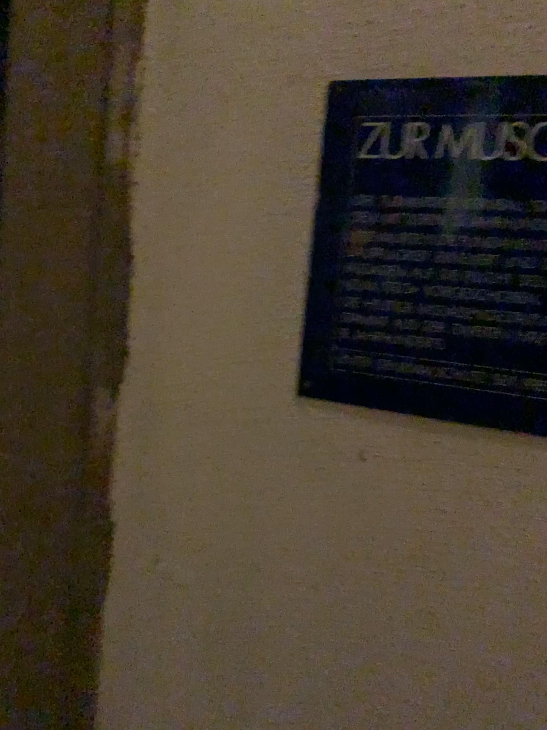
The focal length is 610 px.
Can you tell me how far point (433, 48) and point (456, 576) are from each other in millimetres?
445

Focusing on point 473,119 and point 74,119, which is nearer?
point 473,119

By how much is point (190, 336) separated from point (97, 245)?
0.16m

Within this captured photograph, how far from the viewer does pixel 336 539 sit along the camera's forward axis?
56 cm

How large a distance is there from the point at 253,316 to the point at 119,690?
1.47 ft

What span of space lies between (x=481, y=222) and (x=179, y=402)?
1.08 feet

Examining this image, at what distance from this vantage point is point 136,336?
62 centimetres

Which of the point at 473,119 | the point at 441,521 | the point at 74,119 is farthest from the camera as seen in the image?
the point at 74,119

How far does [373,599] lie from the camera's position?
555 millimetres

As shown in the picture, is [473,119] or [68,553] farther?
[68,553]

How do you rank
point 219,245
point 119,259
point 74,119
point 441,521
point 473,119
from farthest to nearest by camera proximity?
1. point 74,119
2. point 119,259
3. point 219,245
4. point 441,521
5. point 473,119

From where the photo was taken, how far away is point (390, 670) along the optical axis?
553mm

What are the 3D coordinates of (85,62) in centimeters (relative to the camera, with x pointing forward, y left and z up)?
(65, 20, 32)

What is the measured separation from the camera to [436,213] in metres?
0.51

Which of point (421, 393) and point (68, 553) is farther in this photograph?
point (68, 553)

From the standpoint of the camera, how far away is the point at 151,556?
65 centimetres

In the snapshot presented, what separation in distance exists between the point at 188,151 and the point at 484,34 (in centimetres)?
28

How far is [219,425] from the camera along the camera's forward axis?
0.60 meters

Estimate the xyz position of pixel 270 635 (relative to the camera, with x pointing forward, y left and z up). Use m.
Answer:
(0.60, 0.00, -0.27)

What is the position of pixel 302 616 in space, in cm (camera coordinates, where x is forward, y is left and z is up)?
(58, -3, -25)

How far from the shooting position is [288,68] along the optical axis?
0.55 m

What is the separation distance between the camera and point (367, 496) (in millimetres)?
551

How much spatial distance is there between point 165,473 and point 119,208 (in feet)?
0.90
